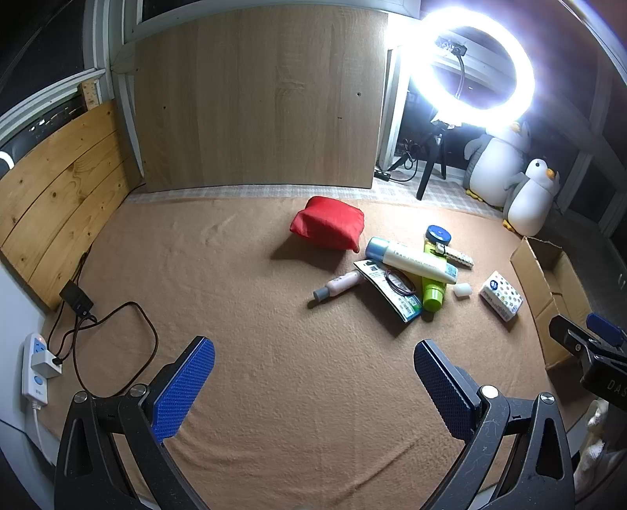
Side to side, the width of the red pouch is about eleven centimetres.
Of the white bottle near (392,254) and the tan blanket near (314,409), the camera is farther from the white bottle.
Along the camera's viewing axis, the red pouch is thirty-five centimetres out.
